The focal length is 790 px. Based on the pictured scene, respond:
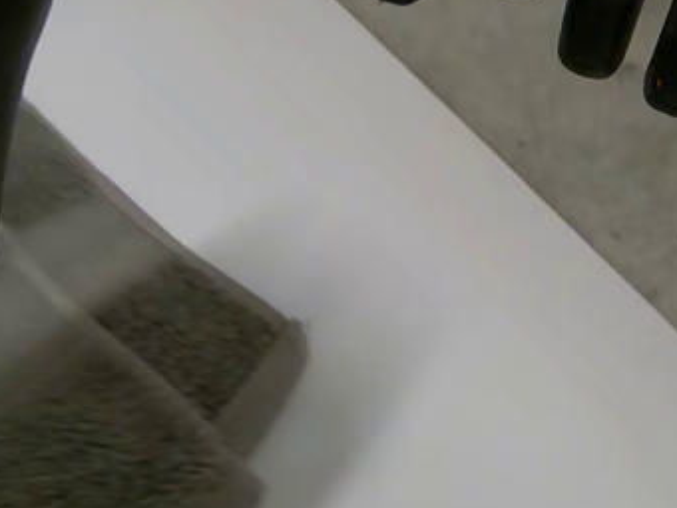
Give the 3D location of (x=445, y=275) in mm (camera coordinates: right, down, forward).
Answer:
(56, 12, 410)

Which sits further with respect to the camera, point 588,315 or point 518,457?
point 588,315

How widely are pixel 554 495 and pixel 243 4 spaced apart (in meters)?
0.332

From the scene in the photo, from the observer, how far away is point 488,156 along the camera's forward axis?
1.879 feet

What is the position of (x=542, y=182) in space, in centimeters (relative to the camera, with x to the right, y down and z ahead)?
(15.2, -5.3, 58.1)

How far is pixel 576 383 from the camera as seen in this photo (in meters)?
0.423

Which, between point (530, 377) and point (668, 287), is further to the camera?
point (668, 287)

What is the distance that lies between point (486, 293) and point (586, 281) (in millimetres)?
139

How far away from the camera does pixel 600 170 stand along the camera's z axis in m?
0.562

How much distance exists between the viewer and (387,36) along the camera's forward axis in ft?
1.923

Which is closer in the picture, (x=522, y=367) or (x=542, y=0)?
(x=522, y=367)

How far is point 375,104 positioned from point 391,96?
0.029 meters

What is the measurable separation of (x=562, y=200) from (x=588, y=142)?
47 mm

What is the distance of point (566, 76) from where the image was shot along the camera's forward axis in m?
0.547

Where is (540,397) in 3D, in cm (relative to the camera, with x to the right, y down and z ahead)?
(10.2, 7.2, 39.0)

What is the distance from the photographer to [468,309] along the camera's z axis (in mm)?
402

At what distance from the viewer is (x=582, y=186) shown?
57.1 cm

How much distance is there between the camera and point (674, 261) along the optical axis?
1.855 ft

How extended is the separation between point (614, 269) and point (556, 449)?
25.4 cm

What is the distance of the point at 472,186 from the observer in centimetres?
51.8

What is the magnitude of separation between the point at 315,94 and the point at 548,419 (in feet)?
0.742
